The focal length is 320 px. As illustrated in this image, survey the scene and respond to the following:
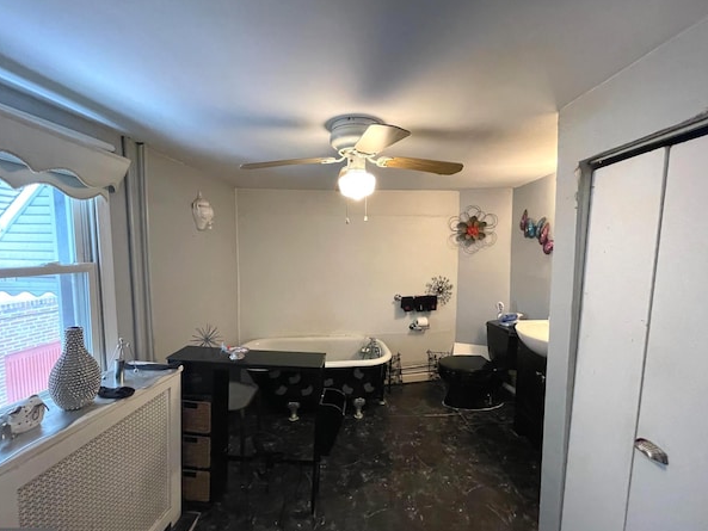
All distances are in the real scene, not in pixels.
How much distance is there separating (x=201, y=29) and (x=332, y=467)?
2.45 m

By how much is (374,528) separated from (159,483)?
114 centimetres

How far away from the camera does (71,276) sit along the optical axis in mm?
1481

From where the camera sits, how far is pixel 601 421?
4.18ft

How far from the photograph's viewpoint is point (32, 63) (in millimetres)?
1071

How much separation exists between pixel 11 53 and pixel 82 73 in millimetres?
177

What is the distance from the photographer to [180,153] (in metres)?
2.11

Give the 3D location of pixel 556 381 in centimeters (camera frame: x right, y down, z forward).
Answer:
(92, 53, 149)

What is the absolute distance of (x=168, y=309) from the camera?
2.17m

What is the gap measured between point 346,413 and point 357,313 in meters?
1.10

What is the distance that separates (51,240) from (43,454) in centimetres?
90

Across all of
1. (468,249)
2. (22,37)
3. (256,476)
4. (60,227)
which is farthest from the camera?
(468,249)

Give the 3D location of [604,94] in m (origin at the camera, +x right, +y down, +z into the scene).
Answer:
(0.93, -0.63, 1.24)

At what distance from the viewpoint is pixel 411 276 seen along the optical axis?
3.67m

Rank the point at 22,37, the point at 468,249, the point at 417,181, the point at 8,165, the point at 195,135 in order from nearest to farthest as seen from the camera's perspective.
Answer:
the point at 22,37
the point at 8,165
the point at 195,135
the point at 417,181
the point at 468,249

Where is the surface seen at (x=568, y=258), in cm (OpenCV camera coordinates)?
(93, -3, 143)

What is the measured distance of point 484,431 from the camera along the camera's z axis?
2673 mm

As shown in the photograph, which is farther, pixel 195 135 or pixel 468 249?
pixel 468 249

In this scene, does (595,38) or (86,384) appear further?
(86,384)

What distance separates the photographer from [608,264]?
4.14 ft

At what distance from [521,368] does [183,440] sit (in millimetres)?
2426

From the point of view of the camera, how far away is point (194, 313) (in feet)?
8.27
